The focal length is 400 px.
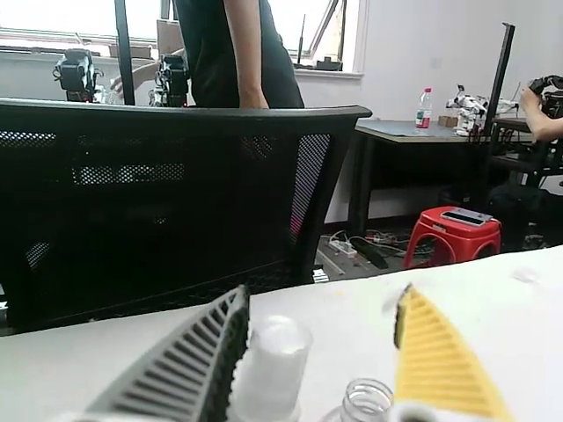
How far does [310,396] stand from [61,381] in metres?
0.173

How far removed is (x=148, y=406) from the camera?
3.18 inches

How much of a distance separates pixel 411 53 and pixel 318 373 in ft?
6.424

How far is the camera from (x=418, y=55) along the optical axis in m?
1.956

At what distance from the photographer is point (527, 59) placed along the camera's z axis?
7.067ft

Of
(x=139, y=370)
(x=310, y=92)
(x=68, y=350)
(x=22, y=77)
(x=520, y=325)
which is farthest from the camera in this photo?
(x=310, y=92)

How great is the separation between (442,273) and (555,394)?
157 millimetres

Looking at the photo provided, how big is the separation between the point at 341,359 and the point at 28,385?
0.738ft

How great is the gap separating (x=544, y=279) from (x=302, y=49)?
164.1 centimetres

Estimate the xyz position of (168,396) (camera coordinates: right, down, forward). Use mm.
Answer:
(-22, 39, 84)

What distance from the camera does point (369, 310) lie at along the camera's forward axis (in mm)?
375

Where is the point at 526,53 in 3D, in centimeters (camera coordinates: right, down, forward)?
(134.8, -82.8, 213.8)

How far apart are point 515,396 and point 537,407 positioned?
15 mm

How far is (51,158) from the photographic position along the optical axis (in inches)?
16.27

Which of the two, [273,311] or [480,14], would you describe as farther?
[480,14]

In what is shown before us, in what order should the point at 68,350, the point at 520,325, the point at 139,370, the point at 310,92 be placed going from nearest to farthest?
the point at 139,370 < the point at 68,350 < the point at 520,325 < the point at 310,92

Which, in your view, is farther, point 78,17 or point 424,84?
point 424,84

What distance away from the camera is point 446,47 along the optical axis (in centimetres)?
198.8

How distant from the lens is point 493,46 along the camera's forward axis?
2.065 meters

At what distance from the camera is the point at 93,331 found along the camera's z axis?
319mm

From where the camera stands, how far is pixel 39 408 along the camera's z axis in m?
0.256

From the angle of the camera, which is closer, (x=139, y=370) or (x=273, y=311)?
(x=139, y=370)

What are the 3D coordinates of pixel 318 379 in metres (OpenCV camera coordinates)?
(0.033, 0.128, 0.300)
